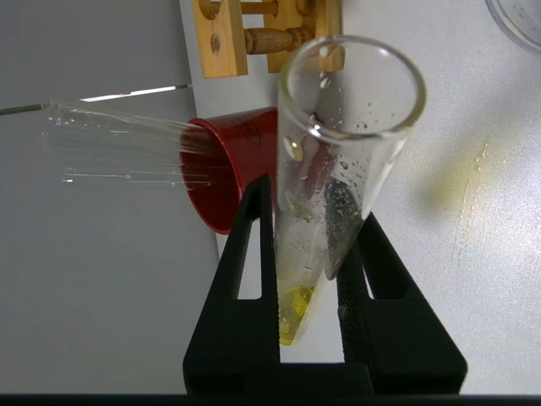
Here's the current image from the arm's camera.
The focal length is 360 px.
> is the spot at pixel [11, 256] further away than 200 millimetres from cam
yes
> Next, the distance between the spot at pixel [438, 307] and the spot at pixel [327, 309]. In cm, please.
About 12.1 centimetres apart.
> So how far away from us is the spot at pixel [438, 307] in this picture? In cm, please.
About 24.5 centimetres.
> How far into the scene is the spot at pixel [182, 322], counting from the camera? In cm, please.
About 49.0 centimetres from the camera.
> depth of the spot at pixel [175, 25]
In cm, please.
I'd estimate 39.3 centimetres.
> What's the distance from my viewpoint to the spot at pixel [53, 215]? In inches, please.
The spot at pixel [53, 215] sits about 14.2 inches away.
